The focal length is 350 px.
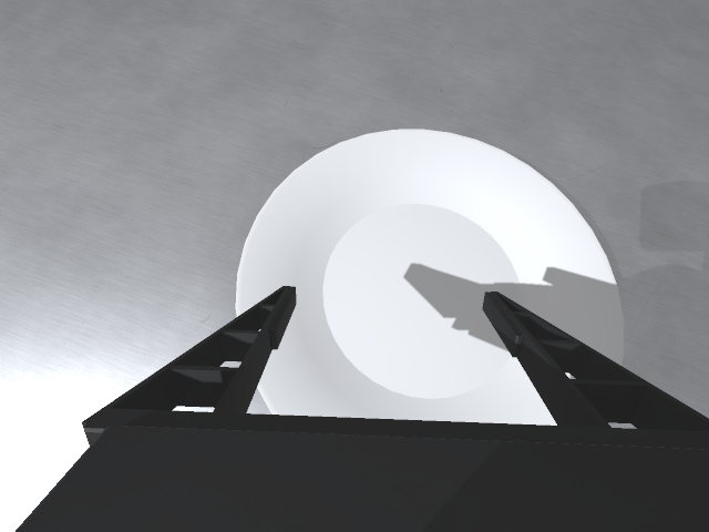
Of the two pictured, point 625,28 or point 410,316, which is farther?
point 625,28

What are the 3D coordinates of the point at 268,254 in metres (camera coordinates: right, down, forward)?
(-0.050, -0.007, 0.206)

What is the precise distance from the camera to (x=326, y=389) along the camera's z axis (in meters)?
0.186

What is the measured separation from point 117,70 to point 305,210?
0.662 ft

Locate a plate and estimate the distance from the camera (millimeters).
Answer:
(420, 279), 221 millimeters

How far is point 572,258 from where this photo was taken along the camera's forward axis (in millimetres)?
218

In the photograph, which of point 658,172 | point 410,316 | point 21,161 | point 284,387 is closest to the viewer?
point 284,387

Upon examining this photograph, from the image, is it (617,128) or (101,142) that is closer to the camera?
(101,142)

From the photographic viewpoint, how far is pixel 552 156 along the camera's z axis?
0.268 meters

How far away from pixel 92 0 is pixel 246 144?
20.8 centimetres

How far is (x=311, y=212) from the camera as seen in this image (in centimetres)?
22.3

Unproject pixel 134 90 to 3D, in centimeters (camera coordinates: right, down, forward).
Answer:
(-16.9, -13.5, 26.9)

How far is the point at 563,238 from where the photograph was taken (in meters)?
0.222

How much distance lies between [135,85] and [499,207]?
0.939ft

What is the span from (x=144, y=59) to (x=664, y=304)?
0.420 m

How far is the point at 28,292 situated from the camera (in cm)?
20.8

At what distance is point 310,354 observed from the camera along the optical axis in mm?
195

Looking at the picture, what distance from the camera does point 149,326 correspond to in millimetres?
205
